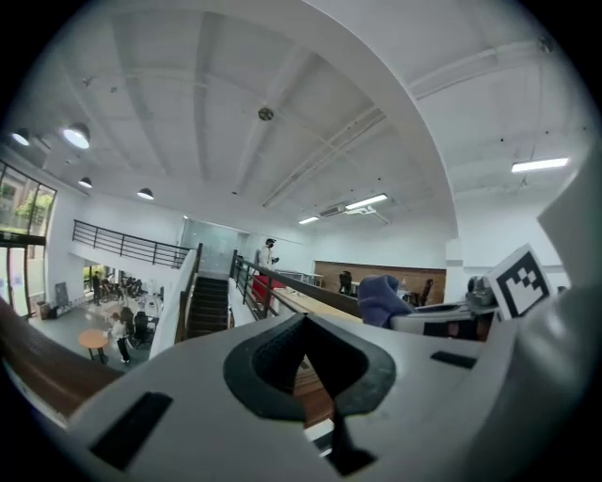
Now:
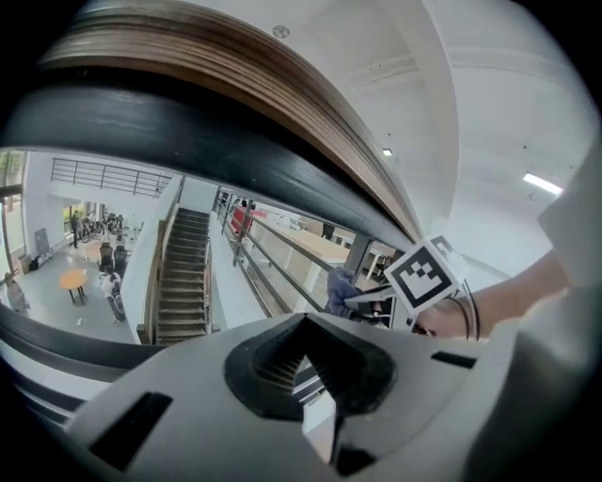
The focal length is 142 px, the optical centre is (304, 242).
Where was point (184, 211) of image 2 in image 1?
[203, 280]
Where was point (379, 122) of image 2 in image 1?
[368, 172]
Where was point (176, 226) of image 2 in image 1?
[196, 295]
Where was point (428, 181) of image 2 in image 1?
[427, 208]
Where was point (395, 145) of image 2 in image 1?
[387, 187]
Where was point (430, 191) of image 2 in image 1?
[432, 218]
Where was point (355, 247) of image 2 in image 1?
hidden
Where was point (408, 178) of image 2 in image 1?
[408, 211]
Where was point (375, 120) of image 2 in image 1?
[364, 170]
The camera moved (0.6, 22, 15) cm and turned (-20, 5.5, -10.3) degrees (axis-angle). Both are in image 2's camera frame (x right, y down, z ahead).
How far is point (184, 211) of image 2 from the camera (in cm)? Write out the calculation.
Same point in image 1: (203, 280)
Lens distortion: too large to triangulate
Depth ≈ 419.5 cm
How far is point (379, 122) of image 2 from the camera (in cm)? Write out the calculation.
Same point in image 1: (368, 172)
Lens distortion: too large to triangulate
Depth ≈ 229.3 cm
